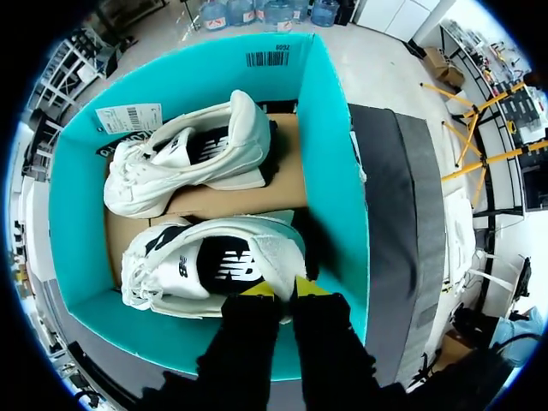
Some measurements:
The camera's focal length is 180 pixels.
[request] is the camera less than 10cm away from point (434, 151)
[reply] no
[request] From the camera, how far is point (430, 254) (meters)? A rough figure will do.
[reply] It's about 0.26m away.
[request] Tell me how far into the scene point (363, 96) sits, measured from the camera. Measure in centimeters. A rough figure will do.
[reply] I'd say 111cm.
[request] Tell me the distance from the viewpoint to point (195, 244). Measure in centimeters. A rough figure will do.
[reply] I'd estimate 13cm.
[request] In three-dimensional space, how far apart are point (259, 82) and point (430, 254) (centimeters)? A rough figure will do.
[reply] 40cm
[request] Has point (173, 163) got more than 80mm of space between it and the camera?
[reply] yes
